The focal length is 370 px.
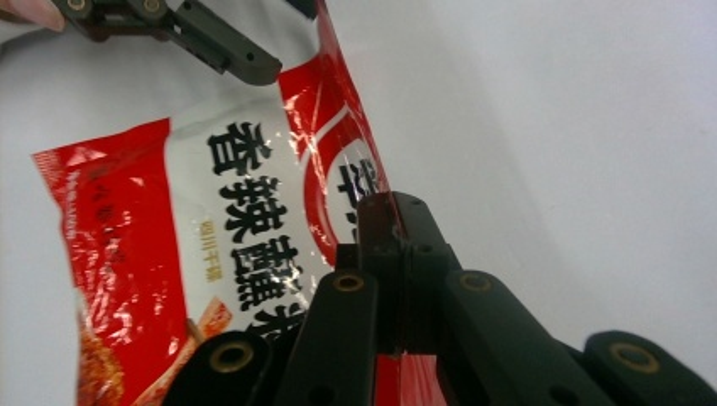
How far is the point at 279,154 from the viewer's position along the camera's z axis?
16.2 centimetres

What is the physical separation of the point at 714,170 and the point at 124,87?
27.2cm

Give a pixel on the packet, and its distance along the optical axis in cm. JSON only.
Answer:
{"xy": [210, 220], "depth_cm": 15.4}

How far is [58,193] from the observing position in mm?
173

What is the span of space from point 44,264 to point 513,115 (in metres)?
0.231

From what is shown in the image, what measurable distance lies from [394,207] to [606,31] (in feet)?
0.421

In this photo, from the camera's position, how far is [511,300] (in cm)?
6.8

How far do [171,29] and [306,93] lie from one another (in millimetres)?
59

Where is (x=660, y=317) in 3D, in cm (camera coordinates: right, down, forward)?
(10.5, 3.9, 12.5)

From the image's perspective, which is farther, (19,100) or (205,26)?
(19,100)

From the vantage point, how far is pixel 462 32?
0.168m

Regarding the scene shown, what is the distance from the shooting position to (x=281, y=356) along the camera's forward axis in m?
0.061

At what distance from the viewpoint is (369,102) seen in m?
0.169

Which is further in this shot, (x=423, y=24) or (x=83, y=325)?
(x=423, y=24)

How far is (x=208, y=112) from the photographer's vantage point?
17.7cm

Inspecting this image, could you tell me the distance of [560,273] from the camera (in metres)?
0.135

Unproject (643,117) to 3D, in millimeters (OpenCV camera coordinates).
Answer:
(113, -34, 144)
